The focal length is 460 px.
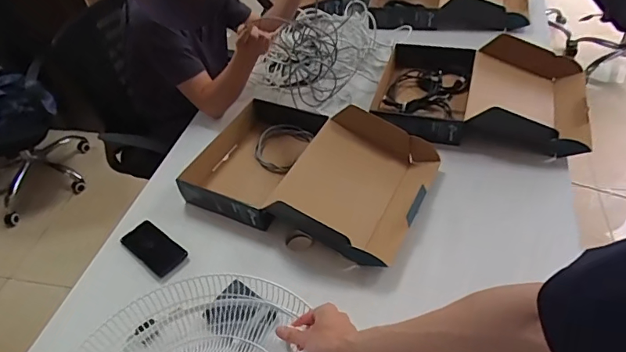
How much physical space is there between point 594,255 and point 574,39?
86.39 inches

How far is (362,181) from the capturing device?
1.11 meters

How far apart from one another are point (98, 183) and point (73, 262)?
0.37 m

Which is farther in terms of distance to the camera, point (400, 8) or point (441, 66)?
point (400, 8)

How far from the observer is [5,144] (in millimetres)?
1833

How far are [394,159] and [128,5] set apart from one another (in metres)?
0.75

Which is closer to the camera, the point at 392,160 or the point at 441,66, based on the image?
the point at 392,160

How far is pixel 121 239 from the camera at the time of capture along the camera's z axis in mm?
1024

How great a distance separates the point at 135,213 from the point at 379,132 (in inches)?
23.59

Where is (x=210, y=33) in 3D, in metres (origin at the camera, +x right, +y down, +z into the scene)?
(-0.316, -0.439, 1.416)

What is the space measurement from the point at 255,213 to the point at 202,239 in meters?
0.14

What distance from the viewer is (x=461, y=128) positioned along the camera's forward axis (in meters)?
1.09

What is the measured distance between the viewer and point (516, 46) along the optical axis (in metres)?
1.17

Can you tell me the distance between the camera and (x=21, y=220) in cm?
198.8

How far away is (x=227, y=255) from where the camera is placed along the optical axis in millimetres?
976

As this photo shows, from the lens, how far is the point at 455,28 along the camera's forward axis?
57.46 inches

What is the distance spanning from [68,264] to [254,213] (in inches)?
58.29

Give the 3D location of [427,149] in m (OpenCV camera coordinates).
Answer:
(0.265, -0.061, 1.068)

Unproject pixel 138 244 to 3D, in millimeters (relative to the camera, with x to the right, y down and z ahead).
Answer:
(-385, 151, 1014)

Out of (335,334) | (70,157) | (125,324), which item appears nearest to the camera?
(335,334)

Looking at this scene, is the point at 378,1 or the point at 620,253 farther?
the point at 378,1

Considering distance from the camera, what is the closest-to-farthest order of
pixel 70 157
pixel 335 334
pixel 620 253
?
pixel 620 253 < pixel 335 334 < pixel 70 157

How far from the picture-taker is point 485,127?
1.06 metres
